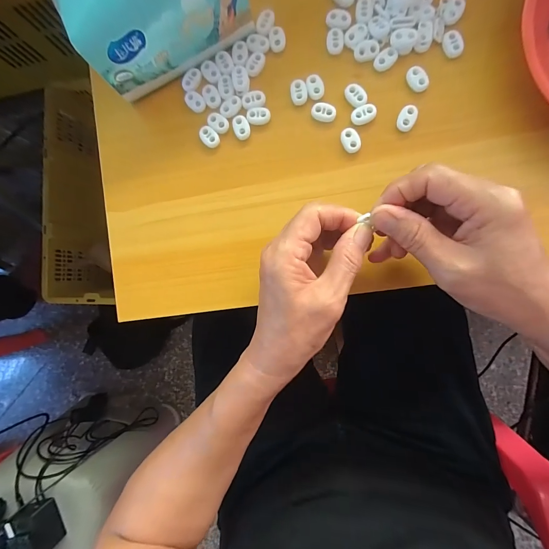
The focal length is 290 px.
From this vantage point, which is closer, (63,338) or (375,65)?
(375,65)

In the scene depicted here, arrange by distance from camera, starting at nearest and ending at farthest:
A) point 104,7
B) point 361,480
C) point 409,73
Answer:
point 104,7, point 409,73, point 361,480

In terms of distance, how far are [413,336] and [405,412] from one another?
94mm

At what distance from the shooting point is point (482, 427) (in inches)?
13.80

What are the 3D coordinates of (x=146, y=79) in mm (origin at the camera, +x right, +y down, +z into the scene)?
(-118, -179, 271)

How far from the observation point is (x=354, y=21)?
0.27 meters

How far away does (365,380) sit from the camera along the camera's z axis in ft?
1.29

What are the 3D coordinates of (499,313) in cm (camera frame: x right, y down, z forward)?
(14.0, 2.4, 18.3)

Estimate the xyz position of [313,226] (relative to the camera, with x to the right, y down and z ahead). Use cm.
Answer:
(2.7, -3.3, 20.2)

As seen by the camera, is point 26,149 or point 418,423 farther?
point 26,149

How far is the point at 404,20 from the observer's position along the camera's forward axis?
0.26m

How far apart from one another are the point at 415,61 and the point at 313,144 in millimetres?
116

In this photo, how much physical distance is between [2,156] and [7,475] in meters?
0.83

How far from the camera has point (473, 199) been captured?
170mm

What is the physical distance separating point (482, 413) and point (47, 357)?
1067 millimetres

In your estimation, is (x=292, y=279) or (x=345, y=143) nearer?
(x=292, y=279)

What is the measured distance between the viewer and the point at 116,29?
227 mm

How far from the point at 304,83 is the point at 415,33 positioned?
10.0cm

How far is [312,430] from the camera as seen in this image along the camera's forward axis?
15.12 inches

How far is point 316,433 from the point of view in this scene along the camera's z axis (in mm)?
383

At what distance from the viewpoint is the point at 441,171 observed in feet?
0.58

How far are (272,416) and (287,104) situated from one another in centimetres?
36.3

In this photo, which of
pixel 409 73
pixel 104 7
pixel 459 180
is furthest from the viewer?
pixel 409 73
